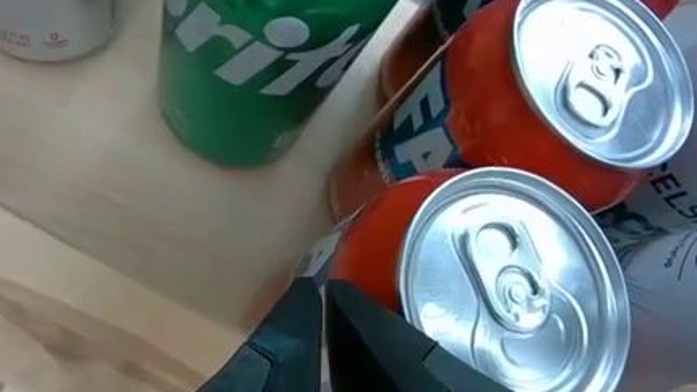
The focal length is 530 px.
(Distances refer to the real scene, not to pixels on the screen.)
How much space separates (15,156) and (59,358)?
0.537 feet

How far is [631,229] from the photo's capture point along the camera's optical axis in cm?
18.5

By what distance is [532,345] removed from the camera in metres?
0.108

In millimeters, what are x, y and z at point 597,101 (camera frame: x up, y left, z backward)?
(23, -60, -138)

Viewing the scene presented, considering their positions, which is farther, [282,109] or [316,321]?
[282,109]

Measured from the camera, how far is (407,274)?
104mm

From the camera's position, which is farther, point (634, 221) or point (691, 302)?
point (634, 221)

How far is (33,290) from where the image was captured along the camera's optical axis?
30.5 cm

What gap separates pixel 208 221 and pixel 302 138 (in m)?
0.059

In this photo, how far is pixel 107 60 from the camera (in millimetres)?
218

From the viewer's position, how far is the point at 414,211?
111 mm

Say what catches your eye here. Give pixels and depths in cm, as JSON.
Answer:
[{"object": "green can", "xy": [279, 26], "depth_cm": 13.1}]

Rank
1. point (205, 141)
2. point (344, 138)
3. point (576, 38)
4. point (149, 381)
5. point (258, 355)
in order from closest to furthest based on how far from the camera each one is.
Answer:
point (258, 355) < point (576, 38) < point (205, 141) < point (344, 138) < point (149, 381)

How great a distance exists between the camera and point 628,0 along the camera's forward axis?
151mm

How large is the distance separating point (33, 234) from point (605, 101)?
12.66 inches

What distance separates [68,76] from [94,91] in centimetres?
1.2

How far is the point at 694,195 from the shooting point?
16.2cm

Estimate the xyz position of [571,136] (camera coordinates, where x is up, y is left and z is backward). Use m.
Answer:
(0.014, -0.051, -0.130)
